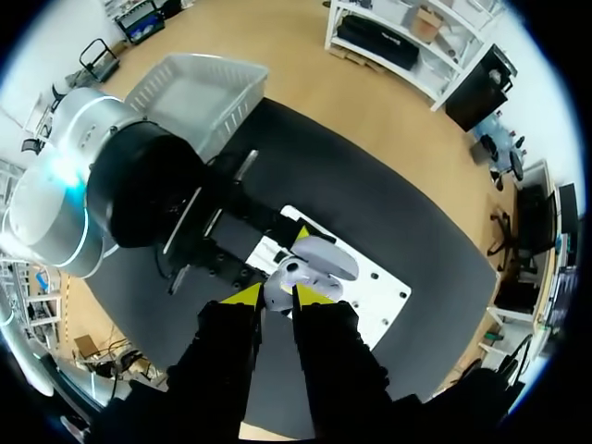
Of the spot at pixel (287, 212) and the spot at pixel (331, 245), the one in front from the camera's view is the spot at pixel (331, 245).
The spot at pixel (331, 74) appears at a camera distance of 125 centimeters.
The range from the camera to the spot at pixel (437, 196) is 109 centimeters.
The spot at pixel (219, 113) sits 38 centimeters from the camera.
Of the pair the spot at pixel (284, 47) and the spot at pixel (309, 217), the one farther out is the spot at pixel (284, 47).
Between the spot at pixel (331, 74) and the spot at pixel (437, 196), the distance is 124 centimeters.
